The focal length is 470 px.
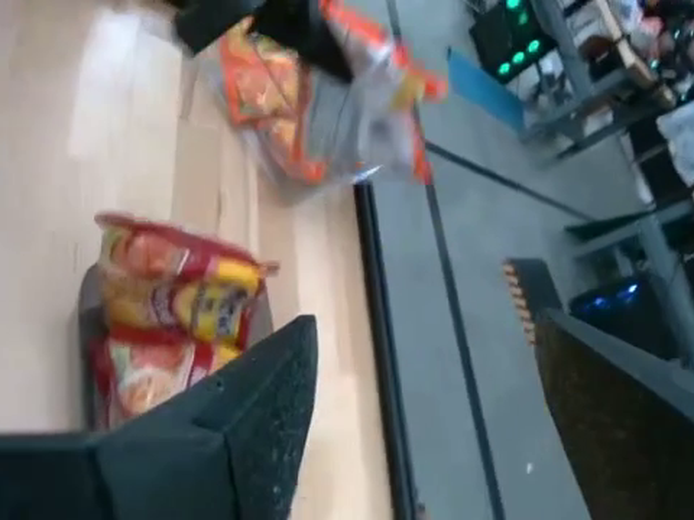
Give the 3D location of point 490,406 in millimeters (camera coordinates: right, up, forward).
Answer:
(621, -631, 1983)

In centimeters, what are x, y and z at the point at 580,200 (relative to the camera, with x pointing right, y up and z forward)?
(181.1, 46.6, 351.5)

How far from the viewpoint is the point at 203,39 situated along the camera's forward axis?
0.264 meters

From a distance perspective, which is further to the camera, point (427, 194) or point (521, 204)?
point (521, 204)

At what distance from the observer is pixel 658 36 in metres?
2.881

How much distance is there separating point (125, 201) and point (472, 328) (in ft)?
6.136

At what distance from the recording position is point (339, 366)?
52.6 centimetres

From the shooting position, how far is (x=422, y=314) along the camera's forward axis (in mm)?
1944

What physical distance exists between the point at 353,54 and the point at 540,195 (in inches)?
120.70

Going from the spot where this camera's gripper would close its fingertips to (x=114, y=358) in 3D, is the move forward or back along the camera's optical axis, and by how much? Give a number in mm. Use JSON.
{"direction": "forward", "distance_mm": 231}

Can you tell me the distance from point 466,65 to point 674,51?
4.408 ft

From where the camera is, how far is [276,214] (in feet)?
1.816

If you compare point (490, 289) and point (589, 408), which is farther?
point (490, 289)

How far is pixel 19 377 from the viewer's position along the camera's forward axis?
352mm

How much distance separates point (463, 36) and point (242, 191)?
332.9 cm

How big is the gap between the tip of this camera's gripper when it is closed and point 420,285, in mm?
1916

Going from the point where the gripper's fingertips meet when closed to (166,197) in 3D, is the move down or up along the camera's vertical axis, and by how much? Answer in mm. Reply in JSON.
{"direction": "up", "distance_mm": 80}

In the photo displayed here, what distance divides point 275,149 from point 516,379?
1.974 m

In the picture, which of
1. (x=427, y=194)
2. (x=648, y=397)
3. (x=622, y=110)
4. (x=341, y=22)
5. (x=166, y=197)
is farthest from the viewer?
(x=622, y=110)

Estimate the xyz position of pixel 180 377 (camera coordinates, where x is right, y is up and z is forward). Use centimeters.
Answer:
(-11.7, -8.3, 33.9)

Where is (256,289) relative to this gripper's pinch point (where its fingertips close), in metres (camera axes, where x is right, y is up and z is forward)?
(-0.083, -0.003, 0.237)

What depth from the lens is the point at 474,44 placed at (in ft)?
11.162

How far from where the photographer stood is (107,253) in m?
0.311

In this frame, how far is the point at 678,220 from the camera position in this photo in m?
2.547

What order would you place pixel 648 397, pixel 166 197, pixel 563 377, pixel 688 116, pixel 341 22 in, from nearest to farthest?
pixel 648 397
pixel 563 377
pixel 341 22
pixel 166 197
pixel 688 116

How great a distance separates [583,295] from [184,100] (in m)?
2.799

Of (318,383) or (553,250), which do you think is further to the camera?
(553,250)
